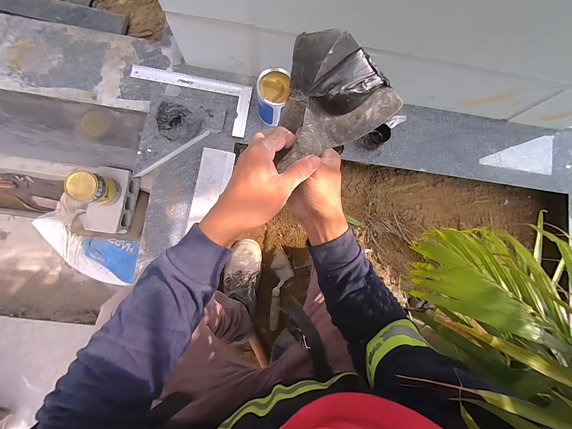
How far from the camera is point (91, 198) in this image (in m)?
1.314

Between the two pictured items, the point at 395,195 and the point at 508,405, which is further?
the point at 395,195

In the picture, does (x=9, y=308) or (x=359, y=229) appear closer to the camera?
(x=359, y=229)

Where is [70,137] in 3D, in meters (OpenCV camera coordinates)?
(-1.059, -0.378, 1.187)

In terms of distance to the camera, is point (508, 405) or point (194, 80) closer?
point (508, 405)

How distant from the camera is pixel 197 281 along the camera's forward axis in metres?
0.242

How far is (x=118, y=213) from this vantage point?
1497 mm

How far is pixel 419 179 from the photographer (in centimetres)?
88.0

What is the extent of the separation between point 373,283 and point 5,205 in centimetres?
281.4

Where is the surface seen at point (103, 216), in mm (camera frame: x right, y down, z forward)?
(-1120, 11, 1484)

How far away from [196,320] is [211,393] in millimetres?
186

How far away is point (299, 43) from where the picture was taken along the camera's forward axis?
251 millimetres

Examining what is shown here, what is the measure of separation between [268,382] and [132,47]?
96.8cm

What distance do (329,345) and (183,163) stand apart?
1.987ft

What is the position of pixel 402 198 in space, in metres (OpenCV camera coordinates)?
(0.419, -0.057, 0.869)

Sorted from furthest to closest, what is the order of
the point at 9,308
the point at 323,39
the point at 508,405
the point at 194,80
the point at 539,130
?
the point at 9,308 → the point at 539,130 → the point at 194,80 → the point at 323,39 → the point at 508,405

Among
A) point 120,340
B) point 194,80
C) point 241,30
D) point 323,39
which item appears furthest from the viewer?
point 194,80

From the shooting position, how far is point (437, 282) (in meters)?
0.280

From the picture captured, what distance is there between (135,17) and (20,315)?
190.9 centimetres

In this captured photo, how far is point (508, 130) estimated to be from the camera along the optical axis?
2.663 ft

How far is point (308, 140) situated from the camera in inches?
10.64

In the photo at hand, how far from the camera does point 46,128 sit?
105.9 centimetres

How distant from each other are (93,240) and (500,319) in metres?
1.981
